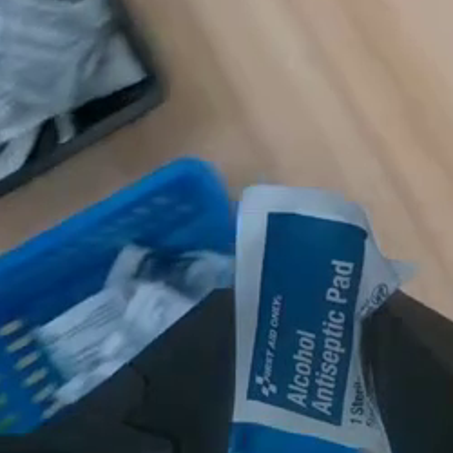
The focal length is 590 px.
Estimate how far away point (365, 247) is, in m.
0.100
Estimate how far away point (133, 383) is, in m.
0.067
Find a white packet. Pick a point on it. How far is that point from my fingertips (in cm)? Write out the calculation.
Where the fingertips would meet: pixel (312, 311), depth ≈ 10.9 cm
White packet: pixel (319, 278), depth ≈ 10.4 cm
Ahead = object depth - fingertip depth = 10.4 - 10.9 = -0.5 cm
Right of the fingertips ≈ 0.1 cm
Down from the fingertips ≈ -0.7 cm
Distance = √(ahead² + right² + down²) = √((-0.5)² + 0.1² + (-0.7)²) = 0.9 cm
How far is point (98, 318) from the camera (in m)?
0.213
